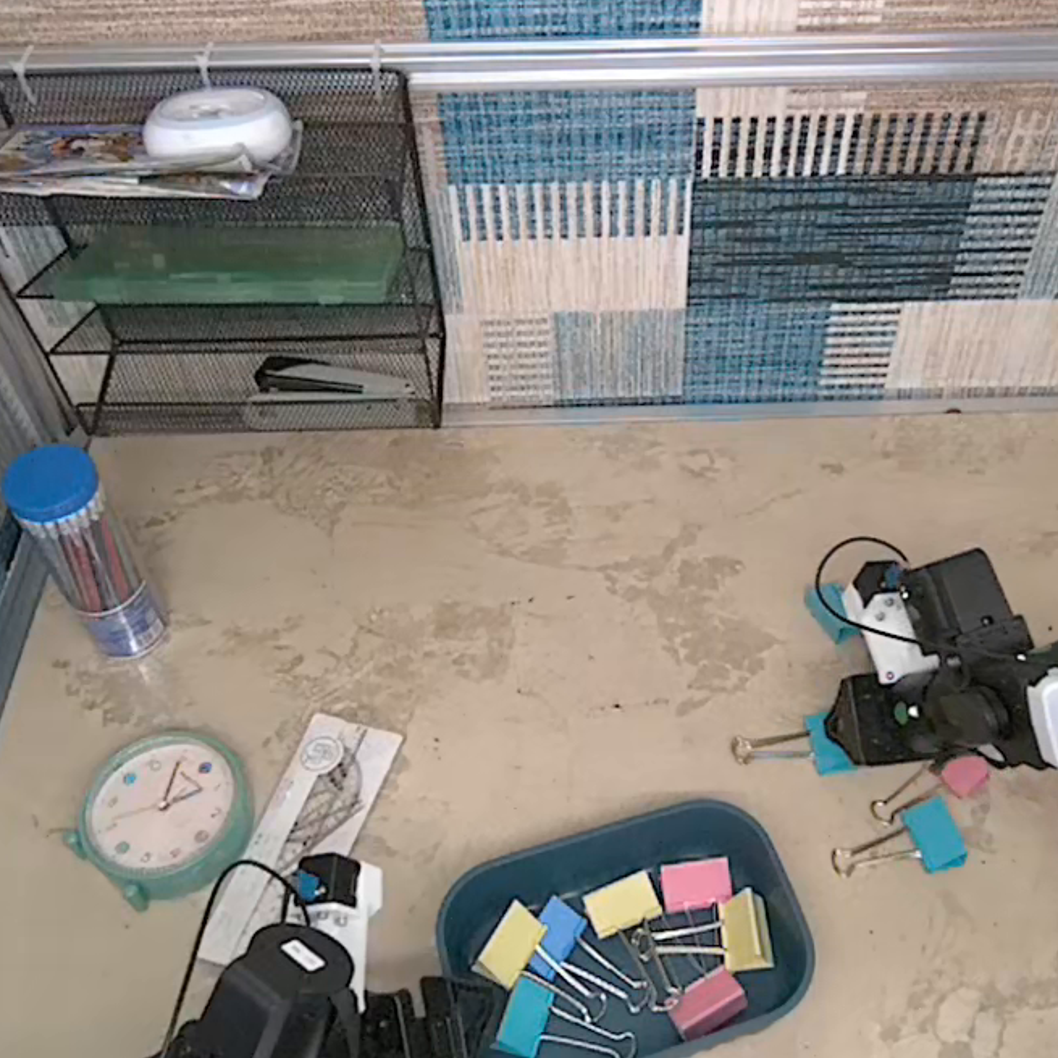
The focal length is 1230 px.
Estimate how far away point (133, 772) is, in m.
0.95
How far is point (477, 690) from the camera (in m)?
1.03
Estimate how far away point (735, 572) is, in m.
1.11
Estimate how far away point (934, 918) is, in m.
0.91
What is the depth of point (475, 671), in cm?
104.3
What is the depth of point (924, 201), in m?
1.10
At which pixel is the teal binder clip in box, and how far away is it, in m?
(529, 1005), 0.845 m
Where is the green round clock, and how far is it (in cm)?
(167, 813), 93.6 cm
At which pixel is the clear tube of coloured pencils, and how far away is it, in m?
(52, 491), 0.929 m
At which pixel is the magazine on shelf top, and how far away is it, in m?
(233, 152), 0.808 m
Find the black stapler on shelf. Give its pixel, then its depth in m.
(278, 372), 1.128 m
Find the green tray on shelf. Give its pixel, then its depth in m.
(233, 267), 0.985 m
